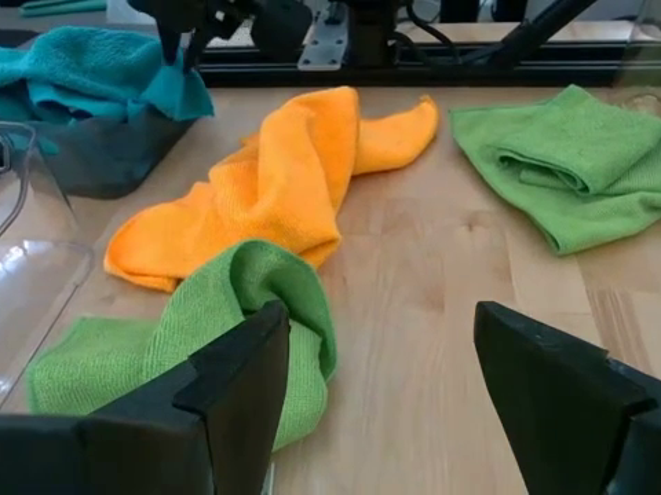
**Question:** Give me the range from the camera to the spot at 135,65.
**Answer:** Roughly 40.1 centimetres

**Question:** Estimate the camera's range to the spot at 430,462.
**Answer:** Roughly 22.9 centimetres

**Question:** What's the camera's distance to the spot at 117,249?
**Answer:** Roughly 33.8 centimetres

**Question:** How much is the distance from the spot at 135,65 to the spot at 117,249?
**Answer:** Roughly 17.7 centimetres

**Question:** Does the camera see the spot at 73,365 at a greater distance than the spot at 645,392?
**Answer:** Yes

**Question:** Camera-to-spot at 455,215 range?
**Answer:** Roughly 35.6 centimetres

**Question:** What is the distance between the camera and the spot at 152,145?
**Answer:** Roughly 41.6 centimetres

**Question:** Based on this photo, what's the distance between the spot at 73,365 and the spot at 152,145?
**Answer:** Roughly 24.6 centimetres

